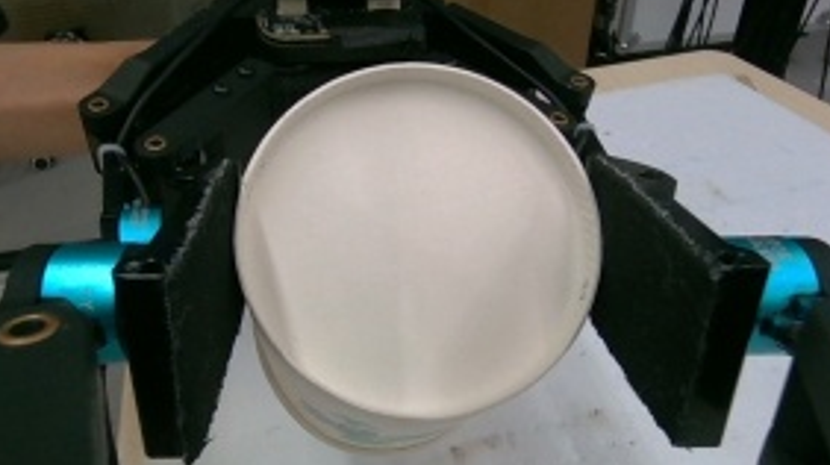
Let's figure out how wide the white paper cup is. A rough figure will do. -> 5 cm
